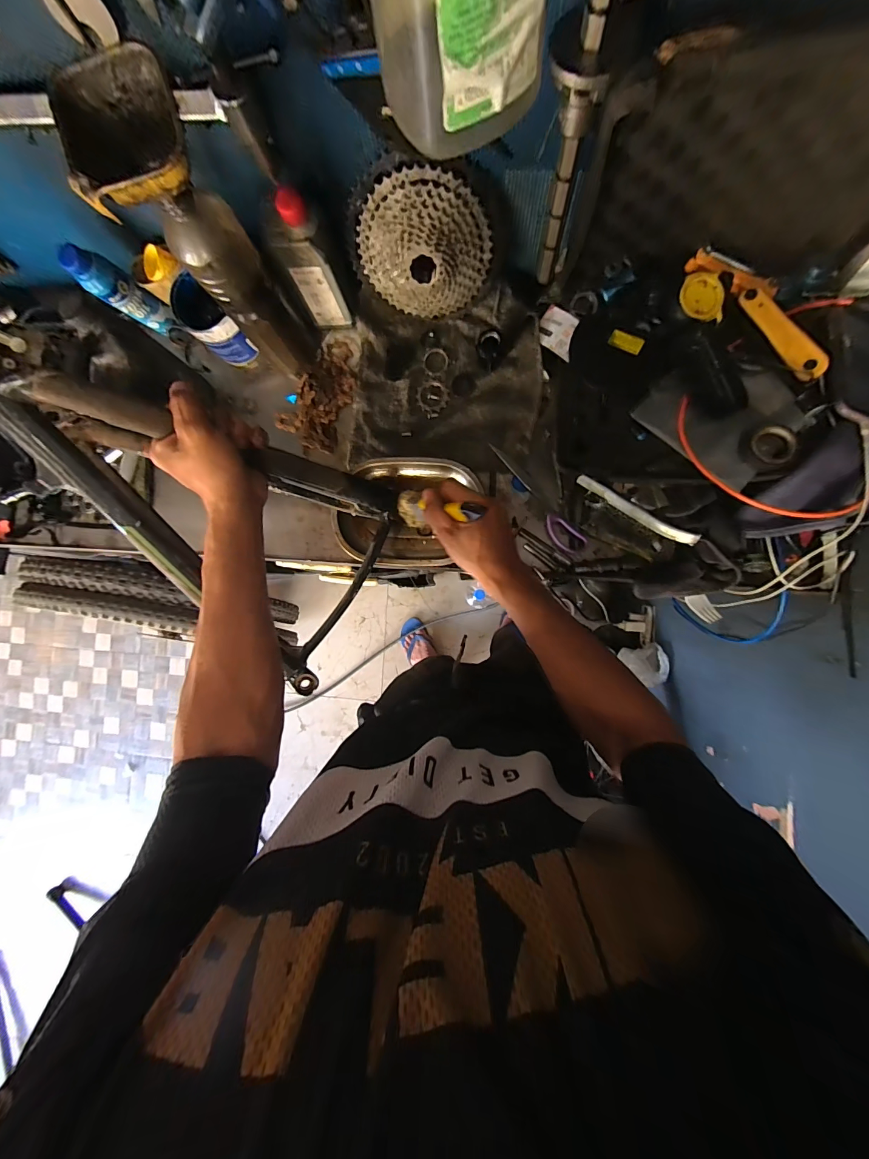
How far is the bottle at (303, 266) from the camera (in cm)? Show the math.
Edge pixels: (277, 184), (333, 329)
True size ~ 20.3 cm
Size in pixels = sqrt((333 - 277)**2 + (329 - 184)**2) = 155 px
Focal length ~ 390 px
Distance from the camera = focal length * true size / size in pixels = 390 * 20.3 / 155 = 51.1 cm
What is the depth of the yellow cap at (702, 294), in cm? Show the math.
Edge pixels: (702, 271), (702, 322)
True size ~ 6.1 cm
Size in pixels = 322 - 271 = 51 px
Distance from the camera = focal length * true size / size in pixels = 390 * 6.1 / 51 = 46.6 cm
